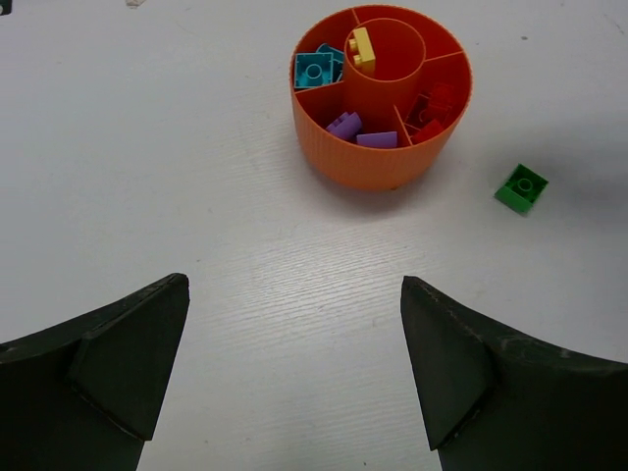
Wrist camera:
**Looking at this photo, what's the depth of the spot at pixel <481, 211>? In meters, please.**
0.375 m

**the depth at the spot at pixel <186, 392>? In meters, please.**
0.329 m

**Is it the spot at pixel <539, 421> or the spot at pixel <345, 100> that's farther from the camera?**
the spot at pixel <345, 100>

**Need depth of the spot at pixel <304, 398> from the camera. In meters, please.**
0.324 m

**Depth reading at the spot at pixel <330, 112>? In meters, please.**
0.337 m

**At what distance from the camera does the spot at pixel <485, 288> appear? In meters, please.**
0.350 m

